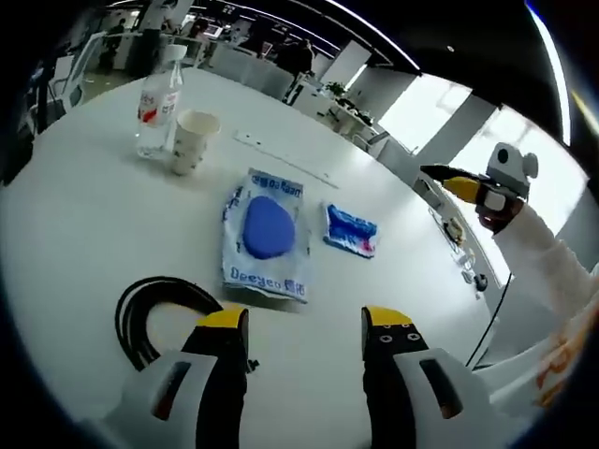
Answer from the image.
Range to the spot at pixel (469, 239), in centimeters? approximately 166.7 cm
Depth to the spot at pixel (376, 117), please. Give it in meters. approximately 3.958 m
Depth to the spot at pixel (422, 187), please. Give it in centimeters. approximately 197.2 cm
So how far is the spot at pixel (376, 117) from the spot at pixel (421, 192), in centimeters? approximately 291.8 cm
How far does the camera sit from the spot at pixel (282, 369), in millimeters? approximately 159 mm
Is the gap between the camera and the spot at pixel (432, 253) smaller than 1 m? yep
